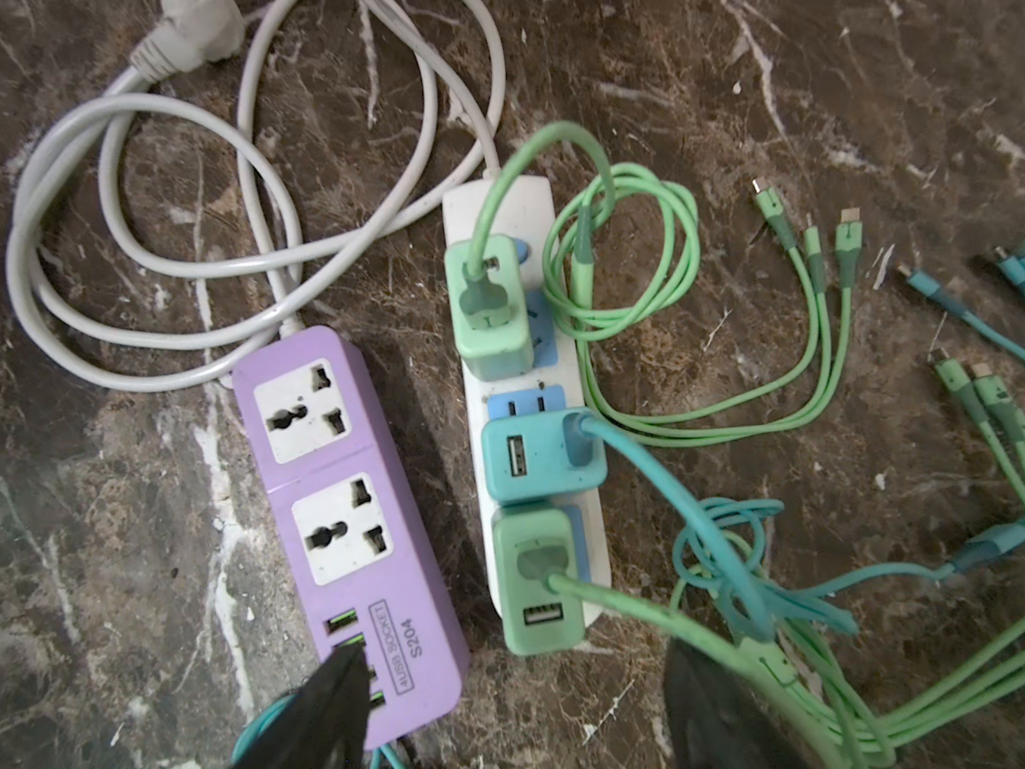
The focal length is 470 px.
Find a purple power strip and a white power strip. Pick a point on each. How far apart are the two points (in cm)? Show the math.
Purple power strip: at (348, 506), depth ≈ 19.3 cm
White power strip: at (529, 203), depth ≈ 21.3 cm
Difference in the image plane ≈ 14.5 cm
Depth difference = 21.3 - 19.3 = 2.0 cm
Straight-line distance = √(difference in the image plane² + depth difference²) = √(14.5² + 2.0²) = 14.6 cm
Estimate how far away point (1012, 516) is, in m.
0.227
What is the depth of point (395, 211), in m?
0.228
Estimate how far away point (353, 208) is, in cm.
24.4
